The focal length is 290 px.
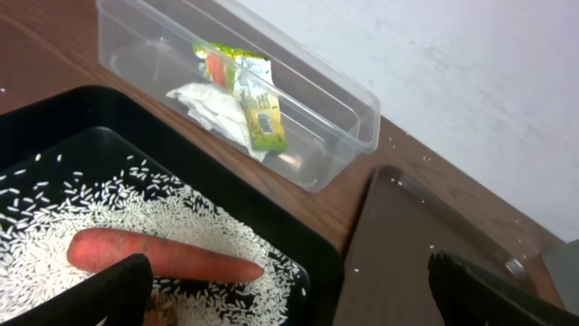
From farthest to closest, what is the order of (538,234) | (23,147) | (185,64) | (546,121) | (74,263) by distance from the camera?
(538,234), (546,121), (185,64), (23,147), (74,263)

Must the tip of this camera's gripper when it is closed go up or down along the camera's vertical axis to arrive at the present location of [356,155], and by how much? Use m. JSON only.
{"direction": "up", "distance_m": 0.042}

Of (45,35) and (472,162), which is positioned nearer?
(45,35)

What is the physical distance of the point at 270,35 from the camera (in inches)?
14.78

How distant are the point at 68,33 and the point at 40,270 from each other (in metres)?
0.28

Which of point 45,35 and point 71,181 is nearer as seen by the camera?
point 71,181

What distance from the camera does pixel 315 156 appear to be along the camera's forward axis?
0.31 meters

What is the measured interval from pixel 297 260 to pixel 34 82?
0.30 meters

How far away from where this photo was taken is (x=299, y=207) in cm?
33.1

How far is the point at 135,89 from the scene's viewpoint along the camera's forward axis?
1.076 ft

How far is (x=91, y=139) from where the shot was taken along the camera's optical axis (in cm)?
25.9

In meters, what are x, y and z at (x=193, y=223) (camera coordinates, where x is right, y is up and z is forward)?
(-0.085, -0.051, 0.253)

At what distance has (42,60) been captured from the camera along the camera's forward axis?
29.3 centimetres

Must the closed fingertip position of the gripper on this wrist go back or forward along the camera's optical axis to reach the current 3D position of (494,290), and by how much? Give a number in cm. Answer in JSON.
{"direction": "back", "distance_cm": 2.7}

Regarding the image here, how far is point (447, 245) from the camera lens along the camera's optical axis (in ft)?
1.36

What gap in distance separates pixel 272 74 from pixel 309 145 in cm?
14.9

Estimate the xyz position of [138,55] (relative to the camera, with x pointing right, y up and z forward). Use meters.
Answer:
(-0.154, 0.109, 0.295)

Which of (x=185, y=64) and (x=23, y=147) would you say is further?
(x=185, y=64)

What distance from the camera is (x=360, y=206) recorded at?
15.12 inches

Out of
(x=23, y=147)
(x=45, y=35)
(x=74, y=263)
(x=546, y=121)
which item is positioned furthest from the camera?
(x=546, y=121)

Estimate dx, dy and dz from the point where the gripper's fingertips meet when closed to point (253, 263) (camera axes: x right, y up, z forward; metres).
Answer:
(-0.030, -0.050, 0.148)

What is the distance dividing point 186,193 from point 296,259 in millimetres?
119

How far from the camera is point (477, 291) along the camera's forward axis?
0.07 m

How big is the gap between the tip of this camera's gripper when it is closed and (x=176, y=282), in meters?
0.16

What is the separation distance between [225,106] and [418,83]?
0.40 meters

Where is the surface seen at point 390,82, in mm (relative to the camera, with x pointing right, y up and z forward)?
(191, 155, 565)

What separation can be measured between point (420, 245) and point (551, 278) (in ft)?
1.03
